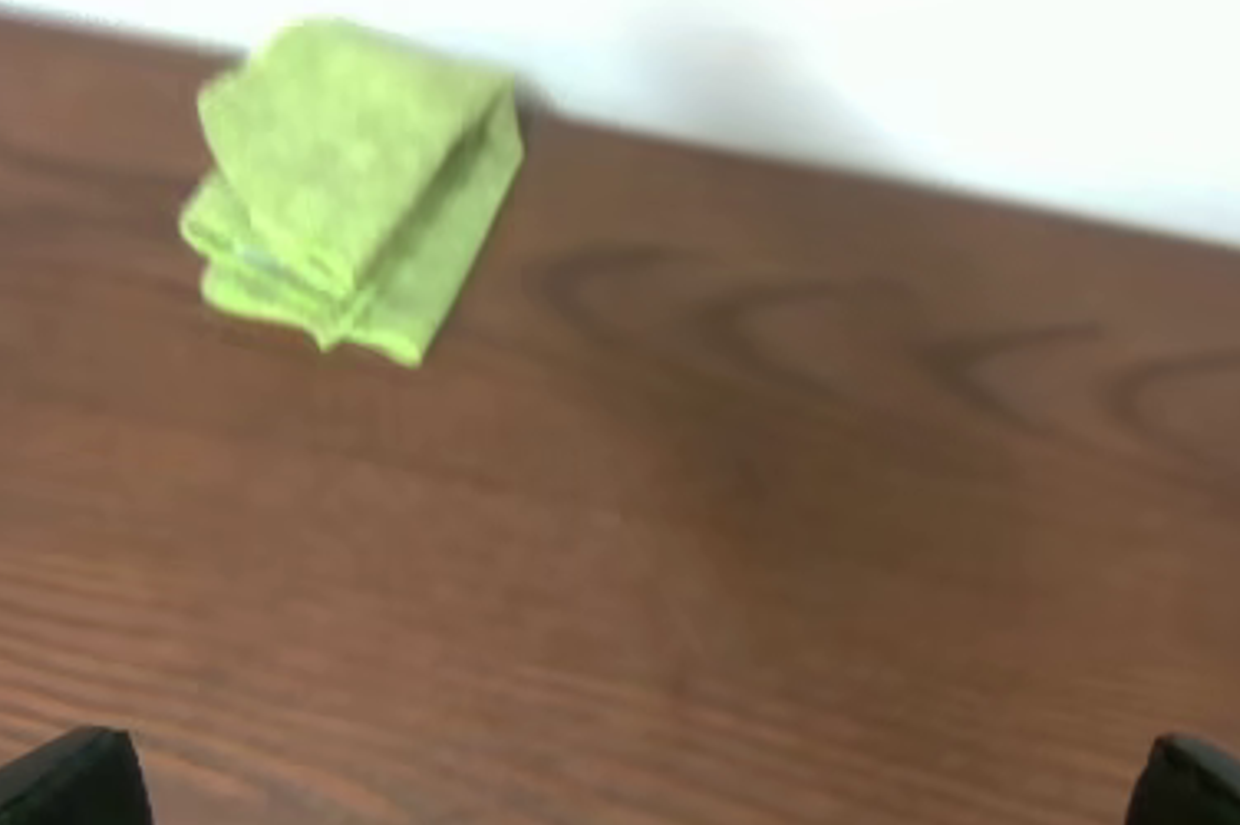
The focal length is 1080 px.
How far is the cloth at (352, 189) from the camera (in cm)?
49.0
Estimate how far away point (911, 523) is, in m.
0.49
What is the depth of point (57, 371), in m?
0.48
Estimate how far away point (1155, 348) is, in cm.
54.7
